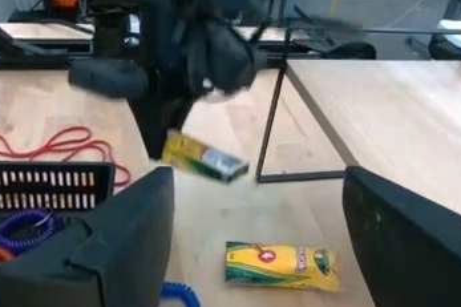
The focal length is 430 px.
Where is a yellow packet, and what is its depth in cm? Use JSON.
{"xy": [274, 266], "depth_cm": 35.3}
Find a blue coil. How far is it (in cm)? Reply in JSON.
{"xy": [182, 293], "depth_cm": 34.3}
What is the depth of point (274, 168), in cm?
49.9
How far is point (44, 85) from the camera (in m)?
0.608
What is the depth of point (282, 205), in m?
0.449
